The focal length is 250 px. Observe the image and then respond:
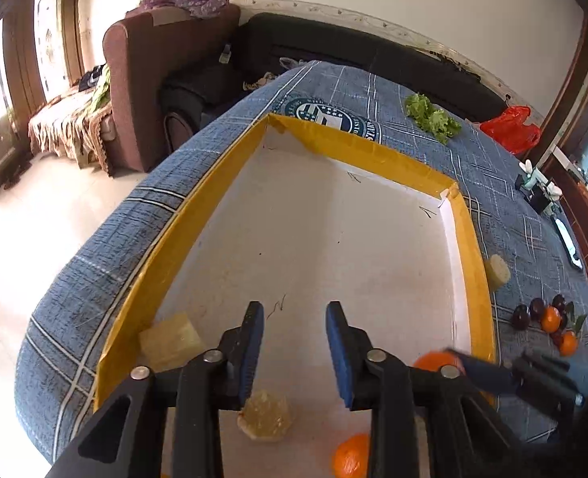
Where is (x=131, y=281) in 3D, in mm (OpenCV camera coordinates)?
(-111, 28, 140)

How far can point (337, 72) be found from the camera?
46.9 cm

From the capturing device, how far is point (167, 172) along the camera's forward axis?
206 millimetres

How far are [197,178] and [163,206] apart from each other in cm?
4.1

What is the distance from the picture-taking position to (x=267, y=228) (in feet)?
0.624

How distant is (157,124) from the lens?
106.6 centimetres

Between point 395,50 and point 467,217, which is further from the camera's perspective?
point 395,50

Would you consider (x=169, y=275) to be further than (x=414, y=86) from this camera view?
No

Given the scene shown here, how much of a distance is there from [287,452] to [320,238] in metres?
0.156

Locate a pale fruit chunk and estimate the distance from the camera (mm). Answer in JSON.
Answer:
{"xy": [266, 418], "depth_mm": 100}

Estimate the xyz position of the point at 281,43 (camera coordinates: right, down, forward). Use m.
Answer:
(-0.073, -1.143, 1.108)

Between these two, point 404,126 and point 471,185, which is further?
point 404,126

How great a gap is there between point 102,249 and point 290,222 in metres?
0.153

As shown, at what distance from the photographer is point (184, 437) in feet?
0.134

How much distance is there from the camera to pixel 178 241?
0.141m

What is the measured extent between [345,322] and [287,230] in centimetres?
10.8

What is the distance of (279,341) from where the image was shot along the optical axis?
0.466 feet

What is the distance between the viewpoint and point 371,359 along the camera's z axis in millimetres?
72

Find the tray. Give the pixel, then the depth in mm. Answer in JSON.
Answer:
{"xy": [184, 223], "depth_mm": 144}
